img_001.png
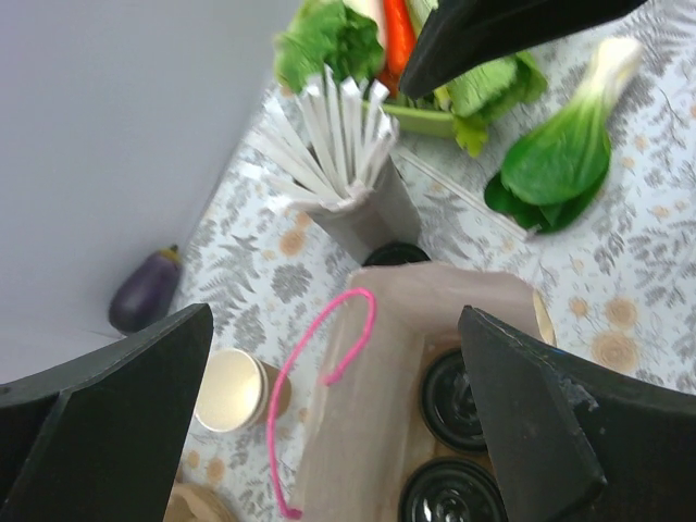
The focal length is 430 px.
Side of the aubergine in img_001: left.
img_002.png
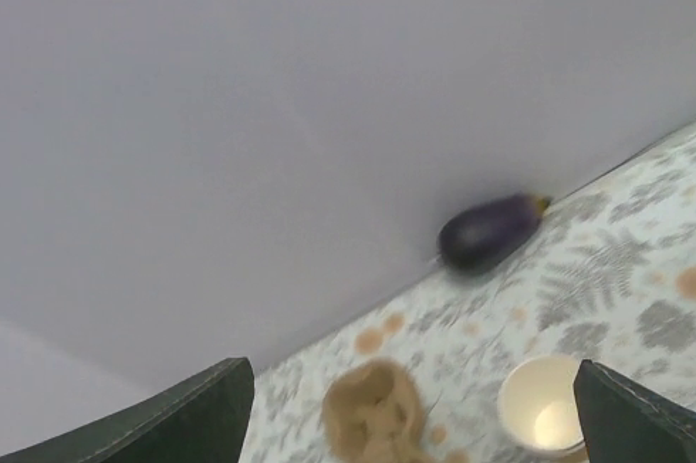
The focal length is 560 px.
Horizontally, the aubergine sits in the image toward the right.
